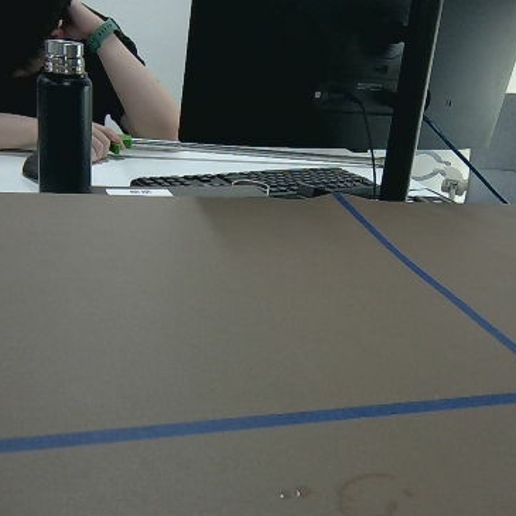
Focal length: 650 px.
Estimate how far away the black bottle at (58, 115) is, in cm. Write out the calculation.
Physical span ≈ 6.9 cm
Edges: (37, 115), (91, 115)
Apparent span = 91 − 37 = 54 px
Distance = focal length × physical span / apparent span = 650 × 6.9 / 54 = 83.1 cm
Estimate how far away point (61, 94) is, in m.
0.85
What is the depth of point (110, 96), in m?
1.29
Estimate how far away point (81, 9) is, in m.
1.22
